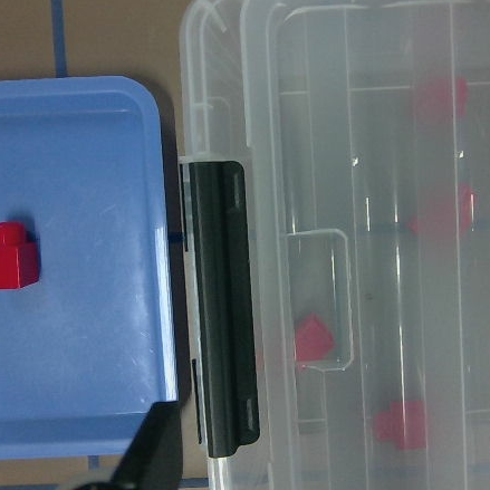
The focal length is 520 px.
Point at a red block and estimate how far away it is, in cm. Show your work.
Position in the image: (10, 258)
Edges: (9, 222), (12, 288)
Span in pixels = sqrt((12 - 9)^2 + (288 - 222)^2) = 66 px
Actual span: about 5.8 cm
Distance = focal length * actual span / span in pixels = 520 * 5.8 / 66 = 45.7 cm
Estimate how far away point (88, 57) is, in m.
0.46
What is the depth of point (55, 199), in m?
0.47
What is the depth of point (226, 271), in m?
0.30
